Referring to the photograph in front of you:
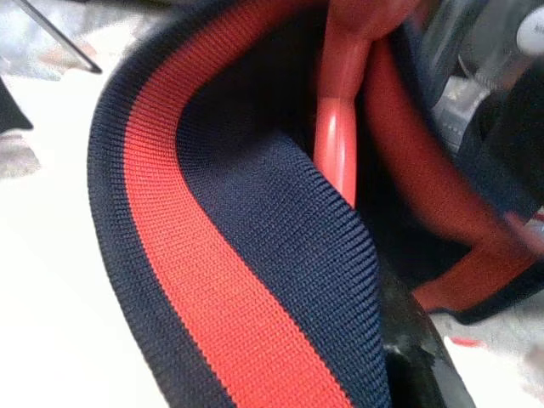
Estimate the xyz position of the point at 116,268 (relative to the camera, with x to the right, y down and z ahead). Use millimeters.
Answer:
(-29, 12, 63)

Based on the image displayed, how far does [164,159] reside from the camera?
0.073 metres

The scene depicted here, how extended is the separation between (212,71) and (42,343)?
789 millimetres

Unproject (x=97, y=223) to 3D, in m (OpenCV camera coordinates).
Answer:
(-0.034, 0.004, 0.065)

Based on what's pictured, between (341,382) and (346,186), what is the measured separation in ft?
0.124

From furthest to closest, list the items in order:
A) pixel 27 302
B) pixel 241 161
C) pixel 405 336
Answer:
pixel 27 302 > pixel 241 161 > pixel 405 336

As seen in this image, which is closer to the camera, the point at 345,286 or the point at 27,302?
the point at 345,286

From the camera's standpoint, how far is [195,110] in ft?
0.244

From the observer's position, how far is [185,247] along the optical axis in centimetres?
6.8

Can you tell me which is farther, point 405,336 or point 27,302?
point 27,302

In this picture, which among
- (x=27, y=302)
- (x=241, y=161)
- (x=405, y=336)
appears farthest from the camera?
(x=27, y=302)

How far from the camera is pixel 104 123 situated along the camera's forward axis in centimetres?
6.6

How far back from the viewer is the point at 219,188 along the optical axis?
77mm

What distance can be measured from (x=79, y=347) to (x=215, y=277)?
29.44 inches

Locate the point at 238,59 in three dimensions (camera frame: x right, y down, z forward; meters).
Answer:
(-0.008, -0.029, 0.070)

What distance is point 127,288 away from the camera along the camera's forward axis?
0.062 meters

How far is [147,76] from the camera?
0.064m

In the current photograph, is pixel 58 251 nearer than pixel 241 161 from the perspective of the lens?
No

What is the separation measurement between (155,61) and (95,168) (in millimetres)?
24

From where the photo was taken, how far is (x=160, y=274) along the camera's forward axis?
0.208 ft

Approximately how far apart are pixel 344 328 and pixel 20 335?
821mm

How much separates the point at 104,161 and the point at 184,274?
2.7cm

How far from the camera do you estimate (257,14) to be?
0.063 m
